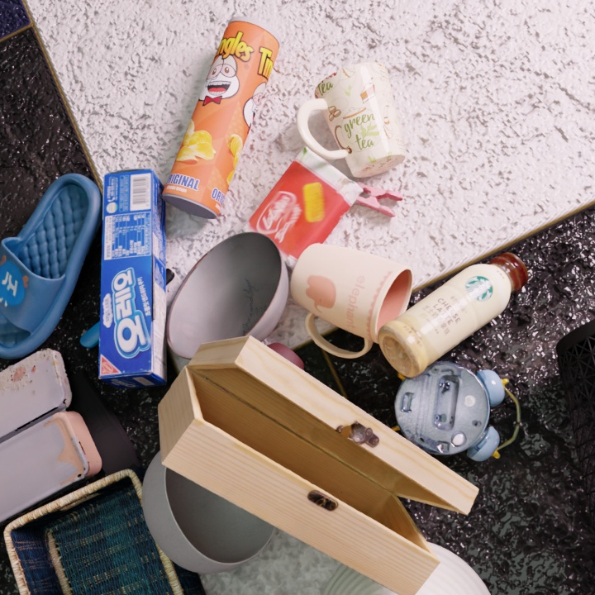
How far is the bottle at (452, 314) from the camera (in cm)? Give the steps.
Edges: (388, 361), (522, 260)
Physical span parallel to the image plane: about 16.1 cm
Span in the image = sqrt((522 - 388)^2 + (361 - 260)^2) = 168 px
Focal length: about 760 px
Depth = focal length * physical span / span in the image = 760 * 16.1 / 168 = 72.8 cm
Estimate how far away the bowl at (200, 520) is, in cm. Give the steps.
Edges: (145, 473), (263, 548)
Physical span parallel to the image plane: about 13.2 cm
Span in the image = sqrt((263 - 145)^2 + (548 - 473)^2) = 140 px
Depth = focal length * physical span / span in the image = 760 * 13.2 / 140 = 71.7 cm
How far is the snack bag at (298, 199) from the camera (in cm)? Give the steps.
Edges: (355, 182), (289, 266)
Physical span parallel to the image plane: about 11.1 cm
Span in the image = sqrt((355 - 289)^2 + (266 - 182)^2) = 107 px
Depth = focal length * physical span / span in the image = 760 * 11.1 / 107 = 78.8 cm
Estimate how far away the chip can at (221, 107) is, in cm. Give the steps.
Edges: (258, 25), (188, 213)
Physical span parallel to the image plane: about 21.7 cm
Span in the image = sqrt((258 - 188)^2 + (213 - 25)^2) = 201 px
Depth = focal length * physical span / span in the image = 760 * 21.7 / 201 = 82.0 cm
